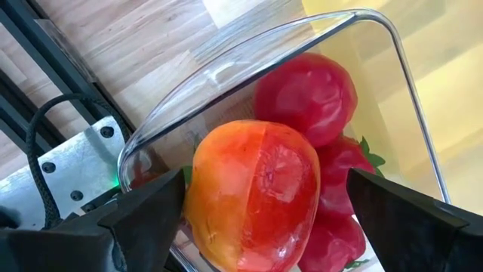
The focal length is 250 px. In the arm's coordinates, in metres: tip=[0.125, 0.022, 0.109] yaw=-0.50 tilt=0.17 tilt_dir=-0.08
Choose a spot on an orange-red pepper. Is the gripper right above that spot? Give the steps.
Orange-red pepper: pixel (253, 197)
Spot straight below the gripper: (266, 181)
Error right in the image: about -0.009 m
Error up in the image: about 0.003 m
Image right, in the arm's axes = (cos(yaw), sin(yaw)) = (cos(-0.50), sin(-0.50)) = (0.878, -0.479)
Image up, in the arm's axes = (-sin(yaw), cos(yaw)) = (0.479, 0.878)
Move = error right * image right + error up * image up = -0.009 * (0.878, -0.479) + 0.003 * (0.479, 0.878) = (-0.006, 0.007) m
New position = tip + move = (0.125, 0.022) + (-0.006, 0.007) = (0.119, 0.029) m
Length of the move = sqrt((-0.006)^2 + 0.007^2) = 0.009 m
Lined up (within 0.02 m)? 0.009 < 0.02, so yes
